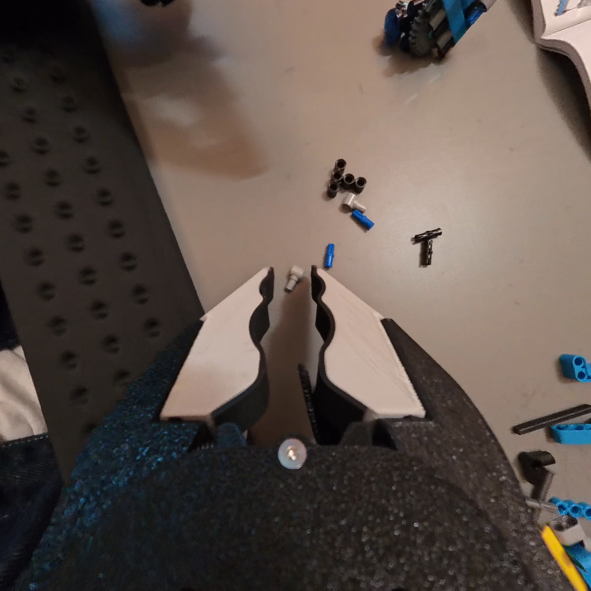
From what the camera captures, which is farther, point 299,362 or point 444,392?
point 299,362

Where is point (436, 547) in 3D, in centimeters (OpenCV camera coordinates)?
(2.3, 4.0, 4.0)

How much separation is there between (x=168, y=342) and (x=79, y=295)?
58 mm

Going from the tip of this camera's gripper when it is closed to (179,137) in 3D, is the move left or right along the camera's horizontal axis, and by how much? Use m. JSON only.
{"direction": "left", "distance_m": 0.082}

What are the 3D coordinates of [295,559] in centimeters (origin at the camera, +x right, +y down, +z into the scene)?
(0.0, 4.1, 3.9)

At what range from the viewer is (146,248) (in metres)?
0.151

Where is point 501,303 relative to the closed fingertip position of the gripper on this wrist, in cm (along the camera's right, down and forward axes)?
(13.3, 2.0, 0.7)

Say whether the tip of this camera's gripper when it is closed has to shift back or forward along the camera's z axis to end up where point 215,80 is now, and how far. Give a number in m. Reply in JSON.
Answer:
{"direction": "forward", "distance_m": 0.025}

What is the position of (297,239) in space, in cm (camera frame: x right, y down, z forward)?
(0.1, -3.8, 16.8)

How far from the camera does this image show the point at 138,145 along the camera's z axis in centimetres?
17.2

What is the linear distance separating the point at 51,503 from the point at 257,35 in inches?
12.84

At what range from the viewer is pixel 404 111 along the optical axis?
0.560 feet

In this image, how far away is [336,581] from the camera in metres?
0.037

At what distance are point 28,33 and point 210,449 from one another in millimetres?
269

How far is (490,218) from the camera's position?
0.164 meters

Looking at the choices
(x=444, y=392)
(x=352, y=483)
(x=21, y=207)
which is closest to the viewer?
(x=352, y=483)

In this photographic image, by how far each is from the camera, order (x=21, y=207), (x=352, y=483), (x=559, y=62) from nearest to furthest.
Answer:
(x=352, y=483)
(x=21, y=207)
(x=559, y=62)

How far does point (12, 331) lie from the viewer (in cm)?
19.1

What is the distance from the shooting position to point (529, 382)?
155 millimetres

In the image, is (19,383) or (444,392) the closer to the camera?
(444,392)

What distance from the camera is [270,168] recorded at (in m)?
0.172

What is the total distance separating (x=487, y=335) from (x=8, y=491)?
0.309 meters

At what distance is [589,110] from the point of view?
0.541 feet

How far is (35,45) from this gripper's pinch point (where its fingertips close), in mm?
216

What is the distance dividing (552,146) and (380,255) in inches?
5.29

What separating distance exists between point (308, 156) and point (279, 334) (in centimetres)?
12.4

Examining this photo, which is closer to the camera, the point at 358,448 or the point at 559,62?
the point at 358,448
